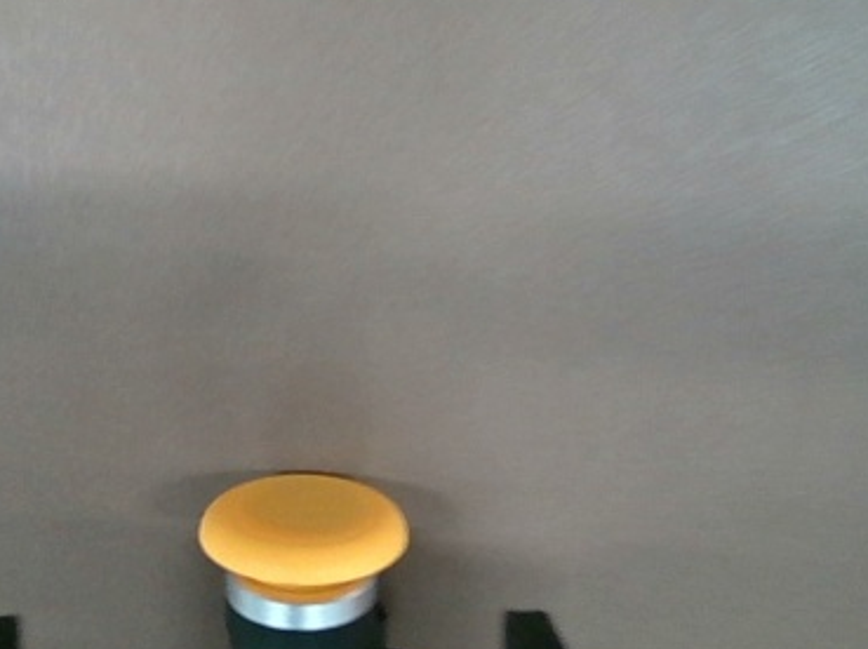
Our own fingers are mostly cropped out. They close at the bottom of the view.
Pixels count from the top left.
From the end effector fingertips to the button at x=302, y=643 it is 0.3 in.
